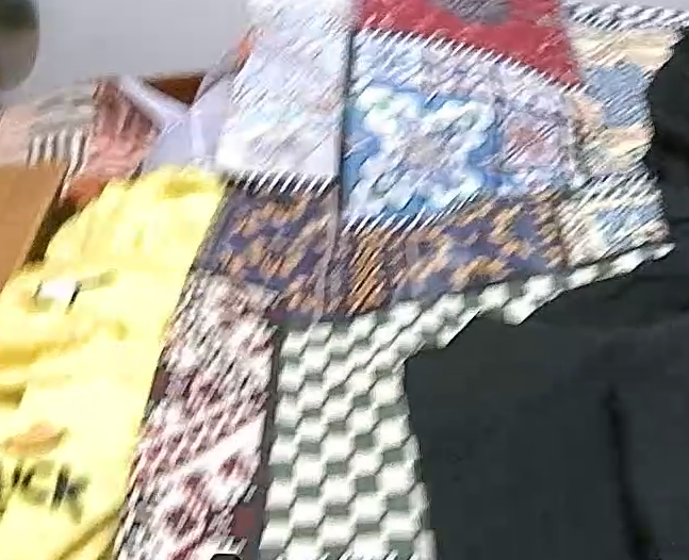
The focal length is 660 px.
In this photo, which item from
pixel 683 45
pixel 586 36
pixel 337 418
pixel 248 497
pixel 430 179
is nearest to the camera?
pixel 248 497

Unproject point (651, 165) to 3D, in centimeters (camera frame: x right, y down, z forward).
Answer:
(21.7, -9.0, 43.4)

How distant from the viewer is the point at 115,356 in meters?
0.367

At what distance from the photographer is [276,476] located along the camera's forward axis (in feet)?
1.059

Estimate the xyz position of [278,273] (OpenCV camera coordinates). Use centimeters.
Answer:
(-4.7, -0.6, 47.0)

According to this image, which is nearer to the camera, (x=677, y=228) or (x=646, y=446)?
(x=646, y=446)

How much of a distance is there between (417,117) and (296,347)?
24.0 centimetres

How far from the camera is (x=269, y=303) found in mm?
443

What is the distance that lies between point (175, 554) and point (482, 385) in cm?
16.8

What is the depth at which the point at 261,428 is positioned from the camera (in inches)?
13.68

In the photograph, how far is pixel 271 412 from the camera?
35.8 centimetres

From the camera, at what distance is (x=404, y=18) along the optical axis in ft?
1.990

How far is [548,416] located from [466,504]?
0.058m

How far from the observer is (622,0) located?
1.313 meters

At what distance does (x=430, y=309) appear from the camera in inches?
16.24

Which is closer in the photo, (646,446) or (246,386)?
(646,446)

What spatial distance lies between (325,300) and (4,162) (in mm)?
670

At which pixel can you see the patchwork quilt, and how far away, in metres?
(343, 393), 0.370 metres
